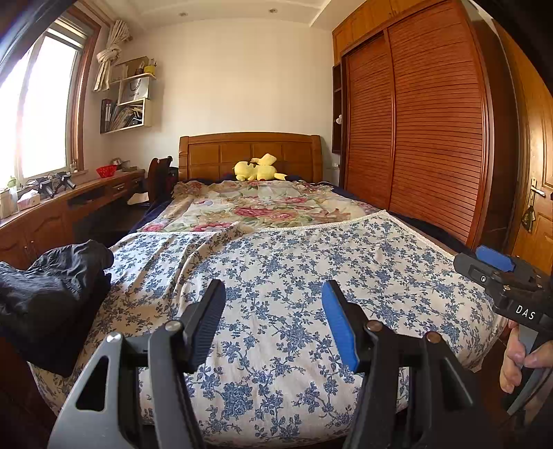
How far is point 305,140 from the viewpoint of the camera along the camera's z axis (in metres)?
2.052

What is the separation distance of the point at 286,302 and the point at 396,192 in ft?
3.566

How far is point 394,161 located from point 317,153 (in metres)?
1.060

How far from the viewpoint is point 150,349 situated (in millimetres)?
61

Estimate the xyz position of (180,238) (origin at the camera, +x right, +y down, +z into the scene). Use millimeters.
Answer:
(-394, 36, 833)

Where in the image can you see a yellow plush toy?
(258, 169)

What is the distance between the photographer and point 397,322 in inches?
15.10

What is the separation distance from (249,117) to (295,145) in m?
0.557

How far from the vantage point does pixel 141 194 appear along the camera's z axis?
60.79 inches

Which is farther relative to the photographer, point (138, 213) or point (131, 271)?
point (138, 213)

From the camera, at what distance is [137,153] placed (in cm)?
180.9

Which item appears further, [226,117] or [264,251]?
[226,117]

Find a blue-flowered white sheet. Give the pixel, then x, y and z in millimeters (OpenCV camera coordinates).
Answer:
(294, 276), at (58, 137, 610)

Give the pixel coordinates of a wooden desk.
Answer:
(69, 207)

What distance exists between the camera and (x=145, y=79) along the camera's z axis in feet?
4.529

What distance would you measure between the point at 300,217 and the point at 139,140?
1898 mm

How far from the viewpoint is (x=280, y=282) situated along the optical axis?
0.584m

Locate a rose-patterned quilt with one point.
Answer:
[263,211]

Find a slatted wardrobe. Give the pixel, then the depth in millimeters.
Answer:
[432, 131], 788 millimeters

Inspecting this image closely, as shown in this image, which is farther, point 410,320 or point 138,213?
point 138,213

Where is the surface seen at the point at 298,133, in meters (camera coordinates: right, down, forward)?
(0.247, -1.004, 2.055)

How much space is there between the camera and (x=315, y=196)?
1.590 meters
